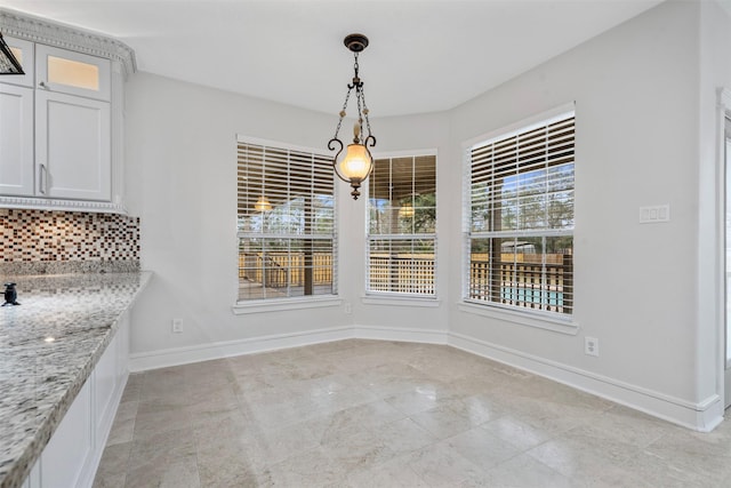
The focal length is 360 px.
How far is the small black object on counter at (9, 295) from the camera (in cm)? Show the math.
Edges: (11, 282), (11, 305)
Physical size ≈ 10.2 cm
Apparent size = 305 − 282 = 23 px
Depth = focal length × physical size / apparent size = 360 × 10.2 / 23 = 159.7 cm
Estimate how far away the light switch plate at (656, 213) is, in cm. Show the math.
Edges: (638, 214), (670, 212)
Physical size ≈ 21.5 cm
Apparent size = √((670 − 638)² + (214 − 212)²) = 32 px
Depth = focal length × physical size / apparent size = 360 × 21.5 / 32 = 241.9 cm
